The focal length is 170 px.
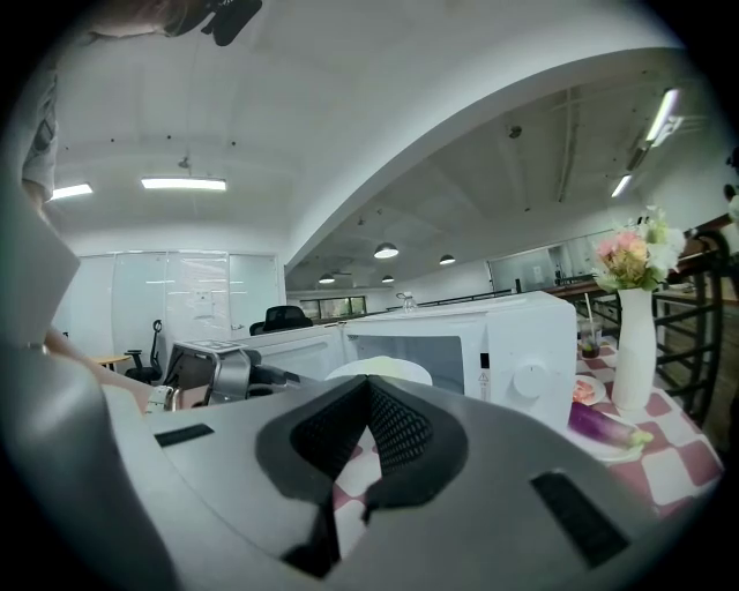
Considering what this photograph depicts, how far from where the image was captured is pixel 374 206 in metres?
3.502

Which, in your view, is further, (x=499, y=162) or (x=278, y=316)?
(x=499, y=162)

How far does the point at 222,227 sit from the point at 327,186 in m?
2.420

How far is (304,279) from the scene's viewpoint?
17.318 ft

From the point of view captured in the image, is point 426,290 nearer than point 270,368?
No

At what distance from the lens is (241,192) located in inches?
105.06

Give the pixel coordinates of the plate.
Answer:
[413, 374]

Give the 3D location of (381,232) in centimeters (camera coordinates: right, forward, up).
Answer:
(26.8, 459.6, 166.4)

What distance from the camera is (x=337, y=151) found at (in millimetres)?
1793

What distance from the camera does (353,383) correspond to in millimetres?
94

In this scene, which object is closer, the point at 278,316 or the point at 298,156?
the point at 278,316

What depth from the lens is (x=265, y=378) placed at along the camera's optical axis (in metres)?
0.152

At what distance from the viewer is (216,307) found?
8.189 ft

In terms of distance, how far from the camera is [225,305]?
8.567 feet

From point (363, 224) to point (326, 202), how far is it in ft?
7.155

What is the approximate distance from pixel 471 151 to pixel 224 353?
354.6 cm

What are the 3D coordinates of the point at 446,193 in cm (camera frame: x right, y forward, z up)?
(157.4, 322.1, 212.0)

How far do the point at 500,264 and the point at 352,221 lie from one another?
4514 millimetres
